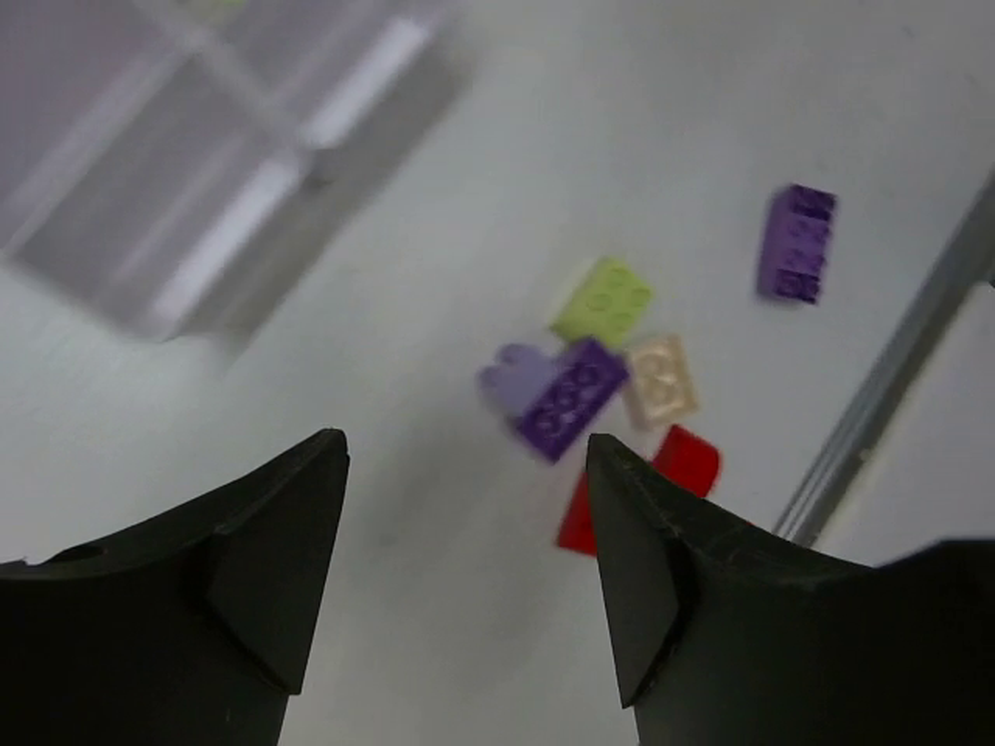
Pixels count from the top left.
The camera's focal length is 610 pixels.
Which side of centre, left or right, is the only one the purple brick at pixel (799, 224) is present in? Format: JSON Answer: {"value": "right"}
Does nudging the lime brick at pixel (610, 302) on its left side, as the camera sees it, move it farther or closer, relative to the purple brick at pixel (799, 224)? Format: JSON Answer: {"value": "closer"}
